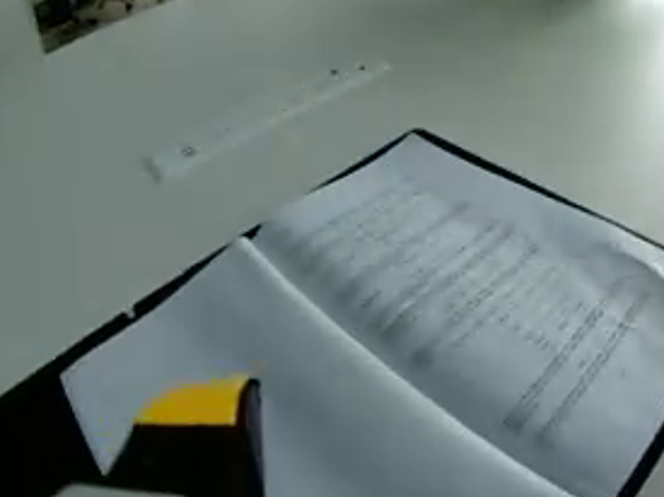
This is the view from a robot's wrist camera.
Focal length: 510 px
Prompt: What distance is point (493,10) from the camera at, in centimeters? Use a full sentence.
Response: Relative to the camera, point (493,10) sits at a depth of 65.5 cm.

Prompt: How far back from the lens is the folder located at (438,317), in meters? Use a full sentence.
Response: The folder located at (438,317) sits 0.302 m from the camera.

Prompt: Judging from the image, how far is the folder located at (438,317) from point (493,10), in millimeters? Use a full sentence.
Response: distance from the folder located at (438,317) to point (493,10) is roughly 550 mm

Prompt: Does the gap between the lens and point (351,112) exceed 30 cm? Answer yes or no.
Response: Yes

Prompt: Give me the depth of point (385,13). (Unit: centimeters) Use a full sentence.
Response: Looking through the camera, point (385,13) is about 69.8 cm away.

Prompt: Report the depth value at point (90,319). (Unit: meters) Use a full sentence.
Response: From the viewpoint of this photo, point (90,319) is 0.361 m away.

